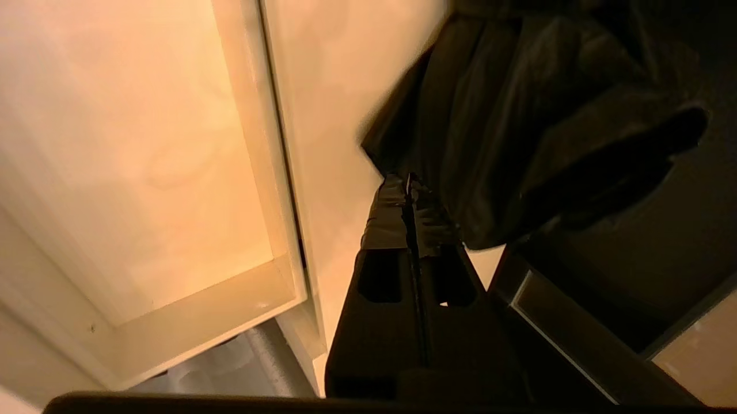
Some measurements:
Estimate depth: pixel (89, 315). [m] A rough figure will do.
Its depth is about 0.35 m.

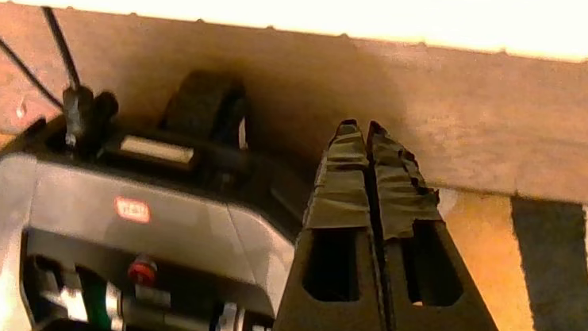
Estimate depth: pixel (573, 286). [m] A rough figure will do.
Its depth is about 0.68 m.

